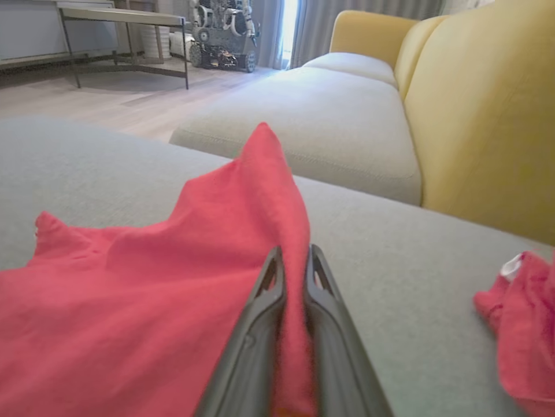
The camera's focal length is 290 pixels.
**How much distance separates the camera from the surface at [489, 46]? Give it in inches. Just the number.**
18.7

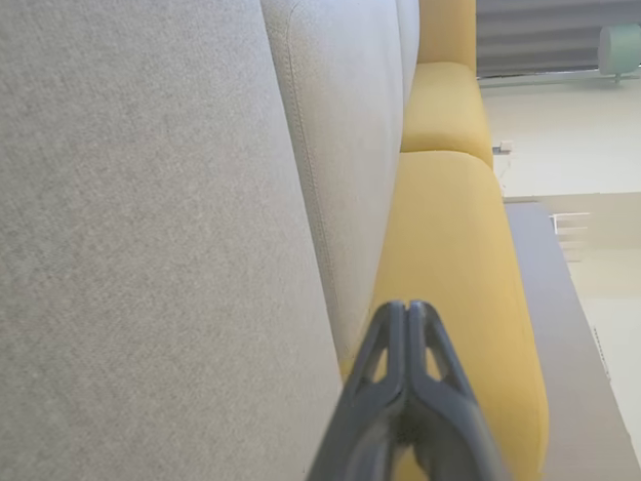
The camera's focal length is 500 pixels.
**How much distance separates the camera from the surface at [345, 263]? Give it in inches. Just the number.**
29.5

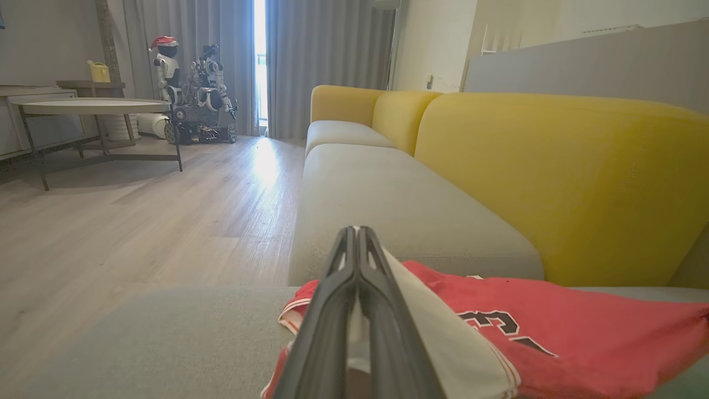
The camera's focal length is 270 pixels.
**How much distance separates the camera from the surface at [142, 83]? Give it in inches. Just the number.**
118.3

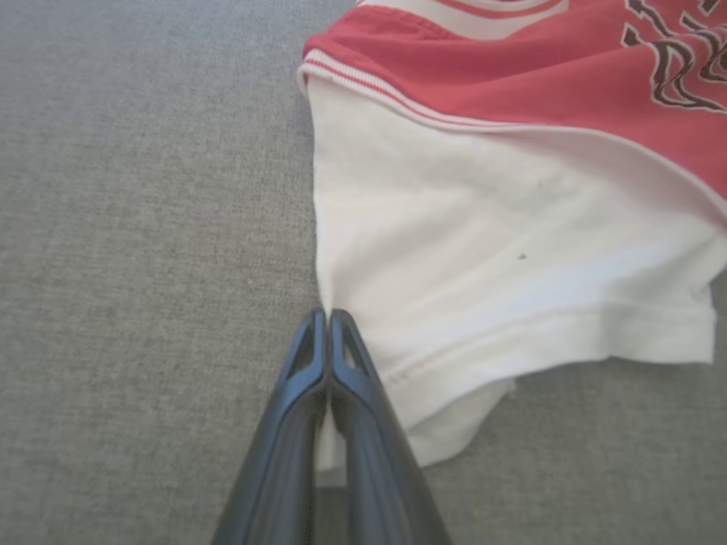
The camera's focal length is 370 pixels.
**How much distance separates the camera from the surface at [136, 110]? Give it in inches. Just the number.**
4.8

